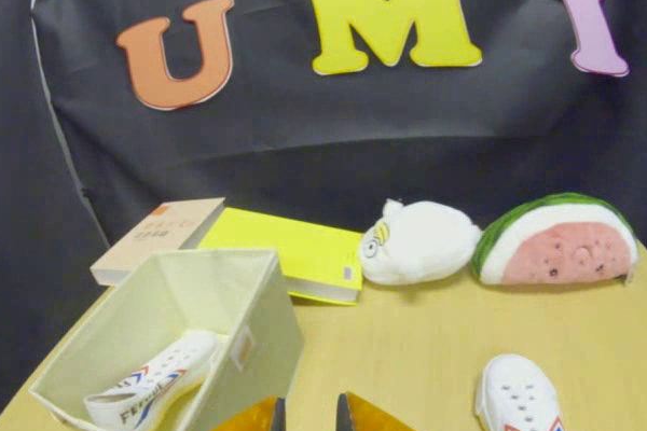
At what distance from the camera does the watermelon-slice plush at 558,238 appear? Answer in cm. 41.0
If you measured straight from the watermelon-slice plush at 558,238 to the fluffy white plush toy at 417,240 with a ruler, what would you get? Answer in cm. 21.6
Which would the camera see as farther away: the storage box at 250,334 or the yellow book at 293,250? yellow book
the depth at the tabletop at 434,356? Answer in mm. 414
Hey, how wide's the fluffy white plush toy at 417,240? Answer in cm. 18.4
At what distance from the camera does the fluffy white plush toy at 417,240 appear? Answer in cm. 49.2
